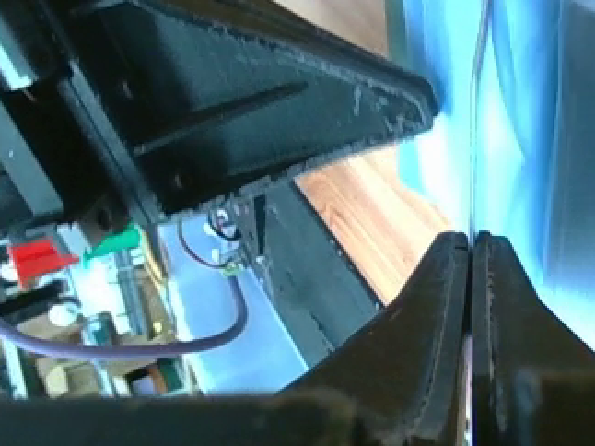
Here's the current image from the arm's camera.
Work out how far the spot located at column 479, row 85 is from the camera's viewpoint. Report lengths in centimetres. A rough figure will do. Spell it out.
nineteen centimetres
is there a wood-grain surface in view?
yes, there's a light brown wood-grain surface in view.
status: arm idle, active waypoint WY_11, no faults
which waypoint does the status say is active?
the active waypoint is WY_11.
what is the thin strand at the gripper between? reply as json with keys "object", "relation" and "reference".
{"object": "thin strand", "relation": "between", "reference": "gripper fingertips"}
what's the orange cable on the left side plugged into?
the cable on the left looks purple, not orange, and i can't tell what it's plugged into.
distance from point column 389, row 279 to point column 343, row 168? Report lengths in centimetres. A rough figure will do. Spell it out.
five centimetres
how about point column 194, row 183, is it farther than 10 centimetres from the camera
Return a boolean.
true
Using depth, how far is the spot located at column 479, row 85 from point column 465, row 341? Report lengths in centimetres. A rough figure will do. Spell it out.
twelve centimetres
